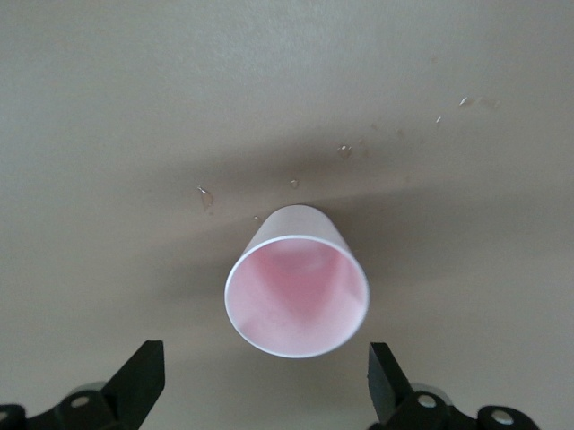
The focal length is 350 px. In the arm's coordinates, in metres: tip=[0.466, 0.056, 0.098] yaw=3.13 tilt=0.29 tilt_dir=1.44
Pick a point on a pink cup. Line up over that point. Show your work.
Pink cup: pixel (290, 260)
Spot straight below the gripper: (280, 251)
Gap right in the picture ≈ 0.007 m
Gap up in the picture ≈ -0.008 m
Picture right, in the arm's axes = (cos(yaw), sin(yaw)) = (cos(3.13), sin(3.13)) = (-1.000, 0.012)
Picture up, in the arm's axes = (-sin(yaw), cos(yaw)) = (-0.012, -1.000)
Move = gap right × picture right + gap up × picture up = 0.007 × (-1.000, 0.012) + (-0.008) × (-0.012, -1.000) = (-0.007, 0.008) m
Goal = tip + move = (0.466, 0.056) + (-0.007, 0.008) = (0.459, 0.064) m
Distance to move = √((-0.007)² + 0.008²) = 0.011 m
Lined up before the move (within 0.02 m)? 0.011 < 0.02, so yes
